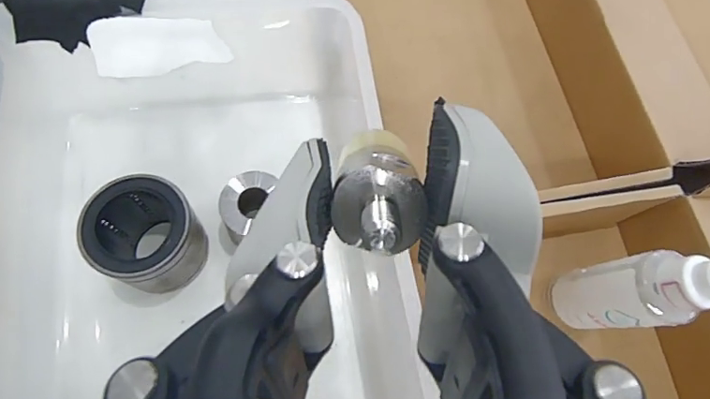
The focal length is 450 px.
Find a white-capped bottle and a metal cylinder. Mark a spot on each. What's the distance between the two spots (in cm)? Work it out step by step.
White-capped bottle: pixel (661, 285), depth: about 22.8 cm
Metal cylinder: pixel (141, 233), depth: about 27.0 cm
Gap in the image plane: about 29.5 cm
Depth gap = 27.0 - 22.8 = 4.2 cm
Straight-line distance = sqrt(gap in the image plane^2 + depth gap^2) = sqrt(29.5^2 + 4.2^2) = 29.8 cm
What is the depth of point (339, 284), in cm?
29.3
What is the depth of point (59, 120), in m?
0.293
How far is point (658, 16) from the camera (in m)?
0.455
